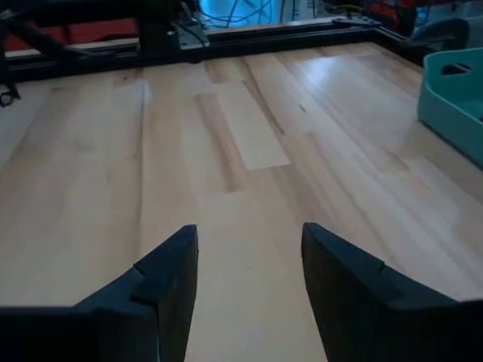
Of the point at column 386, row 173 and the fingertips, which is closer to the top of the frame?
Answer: The point at column 386, row 173 is nearer the top of the frame than the fingertips.
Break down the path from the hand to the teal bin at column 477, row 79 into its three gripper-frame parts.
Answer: The fingertips need to go 10.4 in right, 1.5 in up and 10.2 in forward.
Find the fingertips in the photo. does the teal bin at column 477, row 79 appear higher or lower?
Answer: The teal bin at column 477, row 79 is higher in the photo.
